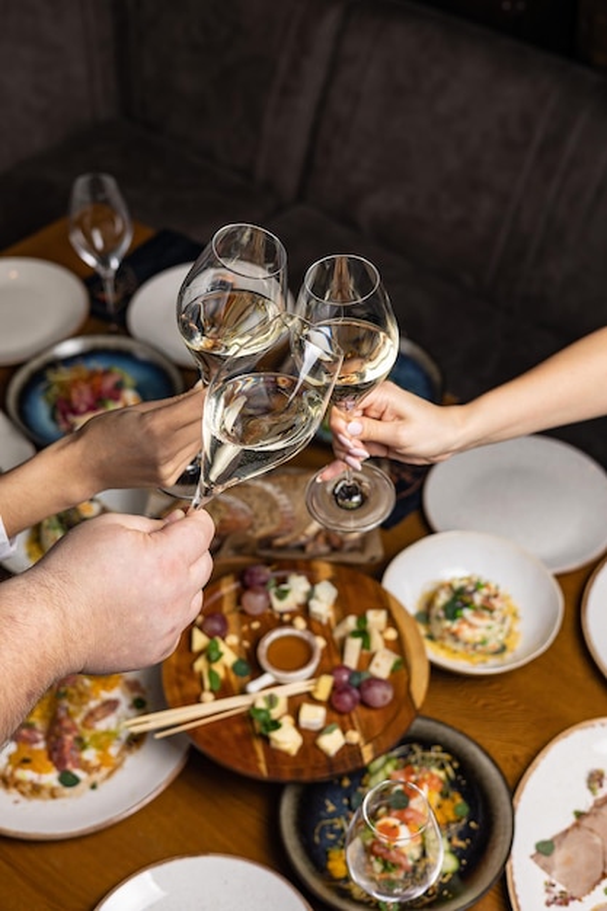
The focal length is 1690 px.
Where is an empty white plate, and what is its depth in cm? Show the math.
Pixel: (205, 886)
Opposite edges: (98, 905), (293, 886)
Apparent span = √((293 − 98)² + (905 − 886)²) = 196 px
True span ≈ 18.7 cm
Distance = focal length × true span / apparent span = 1690 × 18.7 / 196 = 161.2 cm
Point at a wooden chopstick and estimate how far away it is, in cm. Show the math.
Pixel: (208, 707)
Opposite edges: (124, 726), (315, 683)
Apparent span = √((315 − 124)² + (726 − 683)²) = 196 px
True span ≈ 19.5 cm
Distance = focal length × true span / apparent span = 1690 × 19.5 / 196 = 168.1 cm
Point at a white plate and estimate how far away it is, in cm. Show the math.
Pixel: (491, 569)
Opposite edges: (401, 552), (559, 626)
Apparent span = √((559 − 401)² + (626 − 552)²) = 174 px
True span ≈ 19.5 cm
Distance = focal length × true span / apparent span = 1690 × 19.5 / 174 = 189.4 cm
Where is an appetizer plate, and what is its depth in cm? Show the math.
Pixel: (358, 721)
Opposite edges: (172, 706), (422, 651)
Apparent span = √((422 − 172)² + (706 − 651)²) = 256 px
True span ≈ 25.8 cm
Distance = focal length × true span / apparent span = 1690 × 25.8 / 256 = 170.3 cm
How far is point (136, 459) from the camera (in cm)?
171.8
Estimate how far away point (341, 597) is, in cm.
181.4
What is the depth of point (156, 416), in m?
1.691
